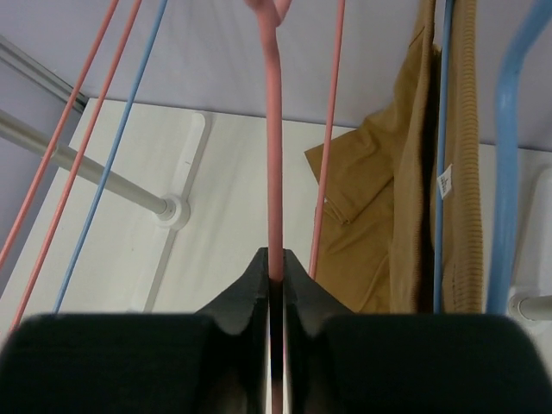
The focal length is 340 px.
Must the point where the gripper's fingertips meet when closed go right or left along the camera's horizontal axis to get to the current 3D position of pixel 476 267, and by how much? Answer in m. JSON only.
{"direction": "right", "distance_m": 0.071}

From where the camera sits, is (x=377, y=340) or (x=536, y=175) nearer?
(x=377, y=340)

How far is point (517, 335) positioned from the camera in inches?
1.31

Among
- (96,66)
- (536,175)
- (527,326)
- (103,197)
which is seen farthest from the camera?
(103,197)

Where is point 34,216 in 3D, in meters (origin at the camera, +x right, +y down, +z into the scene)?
(-0.493, 0.012, 0.673)

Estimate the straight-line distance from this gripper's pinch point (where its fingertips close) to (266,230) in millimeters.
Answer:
377

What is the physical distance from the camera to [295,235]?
512mm

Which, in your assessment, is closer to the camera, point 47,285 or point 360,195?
point 360,195

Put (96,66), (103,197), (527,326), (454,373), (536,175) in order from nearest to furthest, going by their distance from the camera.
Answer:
(454,373) < (527,326) < (536,175) < (96,66) < (103,197)

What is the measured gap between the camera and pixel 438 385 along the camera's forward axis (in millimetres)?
30

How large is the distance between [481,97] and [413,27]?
5.24 inches

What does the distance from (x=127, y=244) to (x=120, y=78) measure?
29.8 centimetres

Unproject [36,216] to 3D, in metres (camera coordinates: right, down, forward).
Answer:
(-0.489, 0.011, 0.673)

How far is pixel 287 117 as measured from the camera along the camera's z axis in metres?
0.568

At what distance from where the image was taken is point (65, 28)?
49.2 cm

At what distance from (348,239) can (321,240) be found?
0.129 feet

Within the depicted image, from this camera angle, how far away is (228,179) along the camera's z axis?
1.869ft

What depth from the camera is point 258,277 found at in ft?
0.351

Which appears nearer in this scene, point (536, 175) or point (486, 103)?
point (486, 103)

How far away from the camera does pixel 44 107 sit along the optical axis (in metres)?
0.678

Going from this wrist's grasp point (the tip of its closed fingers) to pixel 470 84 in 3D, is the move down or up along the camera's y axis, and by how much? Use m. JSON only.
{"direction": "up", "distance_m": 0.072}

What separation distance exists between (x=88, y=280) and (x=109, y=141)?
273 millimetres

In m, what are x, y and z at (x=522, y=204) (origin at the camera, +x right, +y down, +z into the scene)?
(0.319, -0.008, 0.439)

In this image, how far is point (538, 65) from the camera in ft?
1.065

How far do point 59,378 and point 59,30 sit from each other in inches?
24.89

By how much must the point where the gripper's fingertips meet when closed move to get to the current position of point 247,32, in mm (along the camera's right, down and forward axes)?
(-36, -229, 245)

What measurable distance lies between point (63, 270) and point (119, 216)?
0.143m
